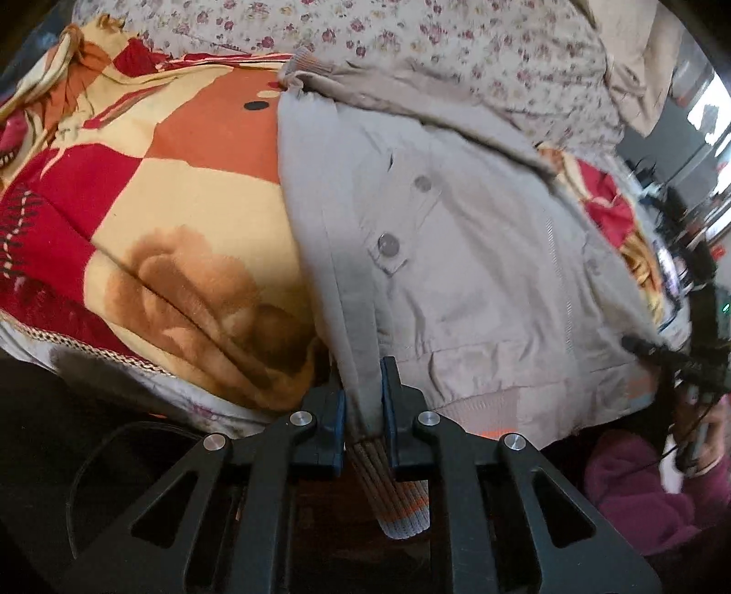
Which is at less depth: the surface at (197, 301) or the surface at (583, 367)?
=> surface at (197, 301)
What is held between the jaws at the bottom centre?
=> A grey jacket sleeve
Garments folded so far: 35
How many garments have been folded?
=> 35 garments have been folded so far.
quick check: the grey-beige zip jacket at pixel (457, 256) or the ribbed cuff at pixel (398, 494) closer to cam?
=> ribbed cuff
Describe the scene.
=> A grey jacket lies spread over a red, orange and cream patterned blanket, with floral fabric behind it. A dark gripper at the bottom holds one sleeve near its ribbed cuff. Another dark gripper-like device is at the right, with a hand near it.
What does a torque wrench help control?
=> How tightly a fastener is turned
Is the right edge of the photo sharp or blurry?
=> Rather blurry
